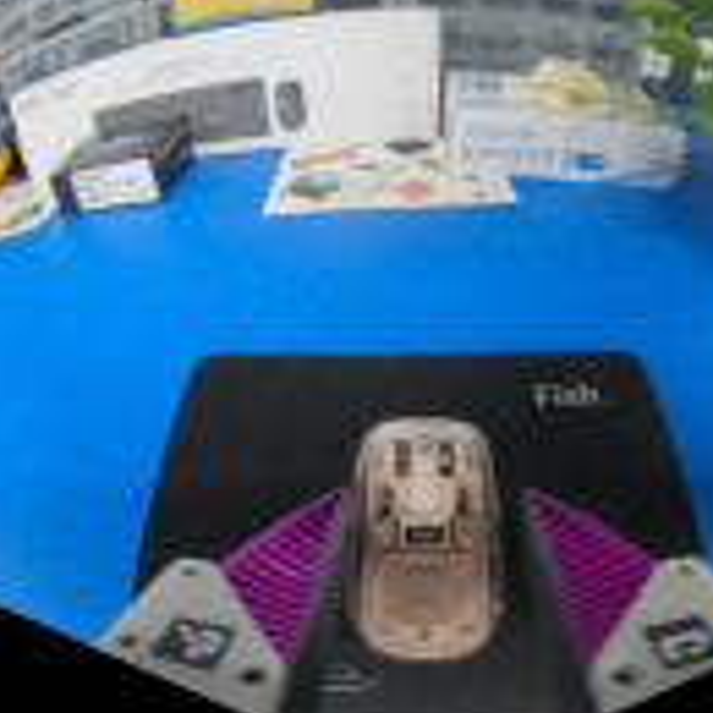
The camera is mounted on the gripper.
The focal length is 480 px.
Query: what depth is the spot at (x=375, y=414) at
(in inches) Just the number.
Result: 9.5
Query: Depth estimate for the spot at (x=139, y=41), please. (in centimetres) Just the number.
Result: 43.0
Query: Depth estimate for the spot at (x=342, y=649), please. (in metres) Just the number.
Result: 0.166
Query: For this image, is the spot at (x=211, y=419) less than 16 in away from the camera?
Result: yes
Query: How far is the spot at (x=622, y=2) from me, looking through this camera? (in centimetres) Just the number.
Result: 35.3
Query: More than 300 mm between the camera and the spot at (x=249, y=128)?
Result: yes
